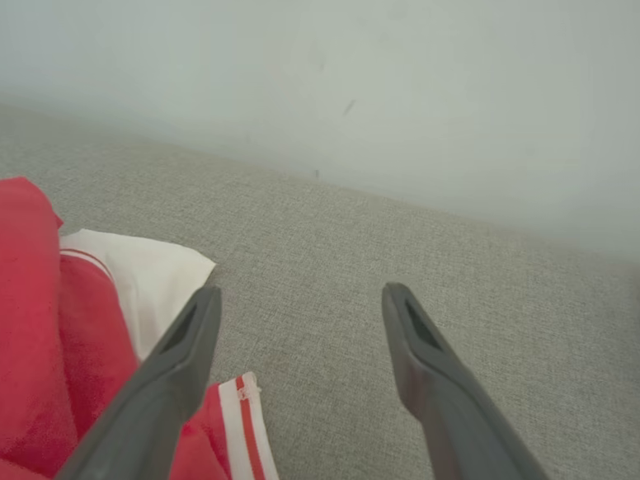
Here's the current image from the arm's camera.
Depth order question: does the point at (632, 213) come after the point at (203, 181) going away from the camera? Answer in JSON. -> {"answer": true}
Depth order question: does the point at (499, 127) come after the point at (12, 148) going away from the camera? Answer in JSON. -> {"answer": true}
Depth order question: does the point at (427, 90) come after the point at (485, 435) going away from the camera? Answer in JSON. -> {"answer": true}
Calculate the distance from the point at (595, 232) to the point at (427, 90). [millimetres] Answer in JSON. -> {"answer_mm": 232}
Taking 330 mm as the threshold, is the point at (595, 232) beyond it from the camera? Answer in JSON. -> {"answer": true}
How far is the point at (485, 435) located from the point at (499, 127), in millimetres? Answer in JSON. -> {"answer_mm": 382}
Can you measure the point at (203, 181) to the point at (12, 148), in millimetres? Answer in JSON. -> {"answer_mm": 164}
